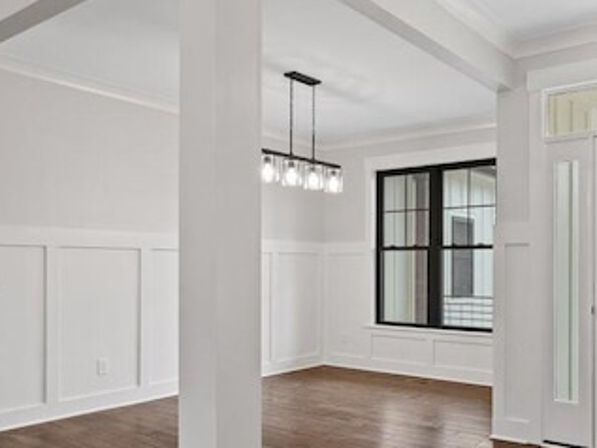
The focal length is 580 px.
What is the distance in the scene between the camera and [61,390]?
16.3 feet

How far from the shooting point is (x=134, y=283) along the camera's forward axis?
18.0 feet

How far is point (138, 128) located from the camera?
18.6ft

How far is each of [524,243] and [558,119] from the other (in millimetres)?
864

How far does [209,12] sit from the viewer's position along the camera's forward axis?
6.72ft

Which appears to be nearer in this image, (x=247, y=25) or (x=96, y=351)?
(x=247, y=25)

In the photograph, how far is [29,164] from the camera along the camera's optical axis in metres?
4.99

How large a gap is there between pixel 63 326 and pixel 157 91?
7.06 ft

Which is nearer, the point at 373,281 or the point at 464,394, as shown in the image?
the point at 464,394

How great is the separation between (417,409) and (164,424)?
2025 mm

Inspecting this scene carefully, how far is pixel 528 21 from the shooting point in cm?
362

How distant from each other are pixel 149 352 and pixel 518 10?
4.15 metres

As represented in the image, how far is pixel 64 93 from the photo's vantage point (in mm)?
5217

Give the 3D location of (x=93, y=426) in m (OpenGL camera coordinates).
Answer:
(-1.51, -1.54, -4.62)

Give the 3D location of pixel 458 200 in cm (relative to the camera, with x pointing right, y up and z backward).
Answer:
(183, 27, -646)

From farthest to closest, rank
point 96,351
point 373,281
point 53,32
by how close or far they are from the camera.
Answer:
point 373,281 → point 96,351 → point 53,32

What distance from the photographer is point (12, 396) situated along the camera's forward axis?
15.5 feet

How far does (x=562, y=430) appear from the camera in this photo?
352 centimetres

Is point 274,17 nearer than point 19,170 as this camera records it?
Yes

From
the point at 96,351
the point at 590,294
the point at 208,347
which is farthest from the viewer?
the point at 96,351

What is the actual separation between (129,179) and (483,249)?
359 cm

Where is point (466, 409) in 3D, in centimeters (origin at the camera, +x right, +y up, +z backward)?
(143, -159, -472)

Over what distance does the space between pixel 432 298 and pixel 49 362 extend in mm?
3795
